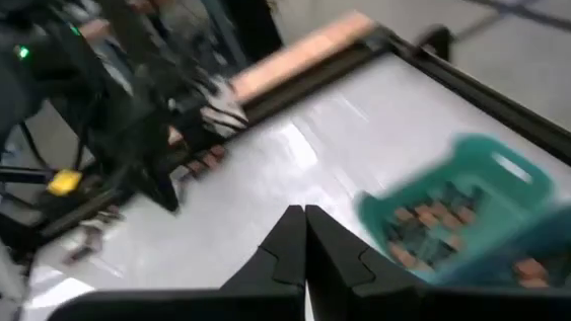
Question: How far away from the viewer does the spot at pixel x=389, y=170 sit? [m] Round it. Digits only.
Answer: 0.42

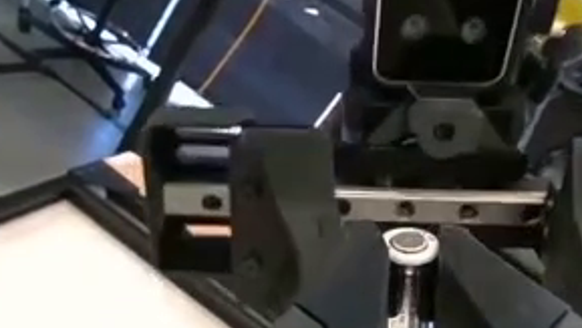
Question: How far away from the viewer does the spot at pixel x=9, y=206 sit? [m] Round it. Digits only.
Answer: 0.64

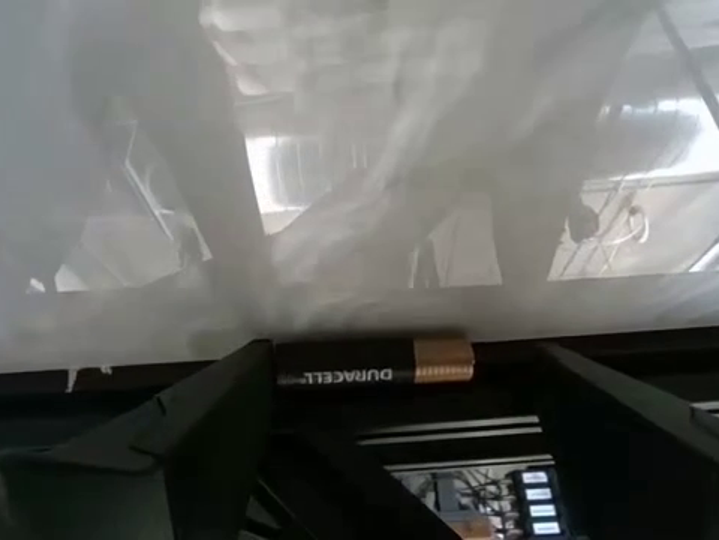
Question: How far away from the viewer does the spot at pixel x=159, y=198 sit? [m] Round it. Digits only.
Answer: 0.07

